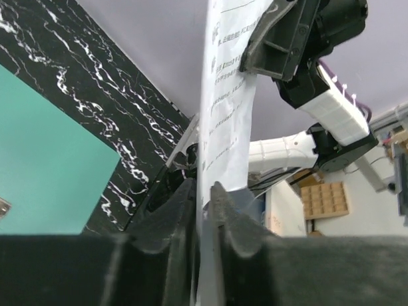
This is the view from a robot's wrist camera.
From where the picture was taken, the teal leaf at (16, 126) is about 46 centimetres away.
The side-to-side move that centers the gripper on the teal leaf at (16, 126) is 30 centimetres left.
